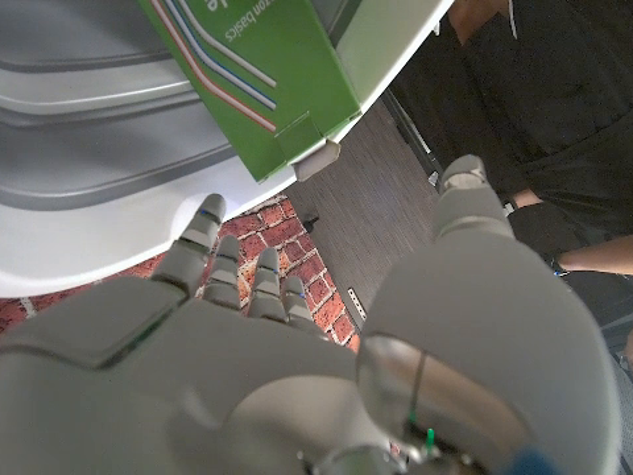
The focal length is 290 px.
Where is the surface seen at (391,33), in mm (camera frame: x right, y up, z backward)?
(40, 101, -162)

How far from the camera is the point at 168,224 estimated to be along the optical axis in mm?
205

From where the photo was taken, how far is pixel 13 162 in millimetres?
155

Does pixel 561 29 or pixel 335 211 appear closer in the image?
pixel 561 29

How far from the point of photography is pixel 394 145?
63.46 inches

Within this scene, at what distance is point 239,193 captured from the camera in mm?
233

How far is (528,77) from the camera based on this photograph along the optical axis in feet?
2.374

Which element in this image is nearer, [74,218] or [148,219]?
[74,218]

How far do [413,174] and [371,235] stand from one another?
0.430m

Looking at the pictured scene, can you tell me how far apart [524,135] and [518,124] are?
0.032m

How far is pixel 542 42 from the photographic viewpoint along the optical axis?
674 millimetres

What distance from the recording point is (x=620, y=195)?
0.723 m

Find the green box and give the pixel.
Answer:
(252, 73)

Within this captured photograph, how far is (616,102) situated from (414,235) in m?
1.189

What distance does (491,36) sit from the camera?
2.447ft

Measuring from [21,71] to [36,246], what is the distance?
97 mm

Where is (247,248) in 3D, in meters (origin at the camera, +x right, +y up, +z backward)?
(-0.187, -0.029, -0.793)

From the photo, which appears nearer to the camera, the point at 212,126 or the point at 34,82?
the point at 34,82
